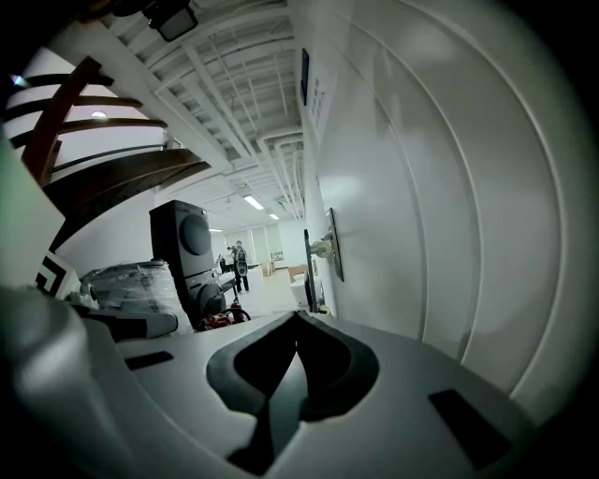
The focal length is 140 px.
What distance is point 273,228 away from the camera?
509.5 cm

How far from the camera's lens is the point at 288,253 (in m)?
5.224

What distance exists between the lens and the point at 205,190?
2.685 m

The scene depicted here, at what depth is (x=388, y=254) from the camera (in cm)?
24.8

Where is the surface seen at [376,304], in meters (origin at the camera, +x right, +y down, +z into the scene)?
(0.202, 0.164, 0.319)

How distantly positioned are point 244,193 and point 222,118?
2484 millimetres

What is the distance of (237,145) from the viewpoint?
146.8 cm

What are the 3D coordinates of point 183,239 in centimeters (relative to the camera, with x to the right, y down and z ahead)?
(-120.0, -1.9, 126.0)

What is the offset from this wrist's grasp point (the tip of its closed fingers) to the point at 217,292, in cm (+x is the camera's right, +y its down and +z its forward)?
(-104.7, 62.5, 155.2)

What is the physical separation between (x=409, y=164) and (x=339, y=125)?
279 mm

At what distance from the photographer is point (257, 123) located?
140.2 centimetres

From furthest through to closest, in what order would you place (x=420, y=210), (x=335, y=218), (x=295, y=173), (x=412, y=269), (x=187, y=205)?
(x=295, y=173) → (x=187, y=205) → (x=335, y=218) → (x=412, y=269) → (x=420, y=210)

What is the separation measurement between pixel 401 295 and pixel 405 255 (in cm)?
7.8

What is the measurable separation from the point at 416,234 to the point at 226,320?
62.42 inches

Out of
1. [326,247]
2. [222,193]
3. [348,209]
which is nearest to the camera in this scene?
[348,209]

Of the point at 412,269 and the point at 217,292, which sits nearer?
the point at 412,269

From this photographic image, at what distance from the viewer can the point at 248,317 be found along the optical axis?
4.950ft

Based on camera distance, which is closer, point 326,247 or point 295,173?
point 326,247

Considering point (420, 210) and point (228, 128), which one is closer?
point (420, 210)

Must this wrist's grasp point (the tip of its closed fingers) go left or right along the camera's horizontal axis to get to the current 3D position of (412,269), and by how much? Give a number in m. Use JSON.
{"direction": "right", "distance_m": 0.188}

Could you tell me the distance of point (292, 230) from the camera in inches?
205.91

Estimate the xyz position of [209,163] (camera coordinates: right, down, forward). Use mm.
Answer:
(-1261, -1105, 1677)

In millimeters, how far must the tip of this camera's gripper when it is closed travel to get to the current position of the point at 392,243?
225

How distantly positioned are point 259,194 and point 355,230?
3.682 meters

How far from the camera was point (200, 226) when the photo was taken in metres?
1.564

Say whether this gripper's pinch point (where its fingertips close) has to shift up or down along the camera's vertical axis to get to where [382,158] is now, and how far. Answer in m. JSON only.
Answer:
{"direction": "up", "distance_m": 0.197}

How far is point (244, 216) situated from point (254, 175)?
2239 mm
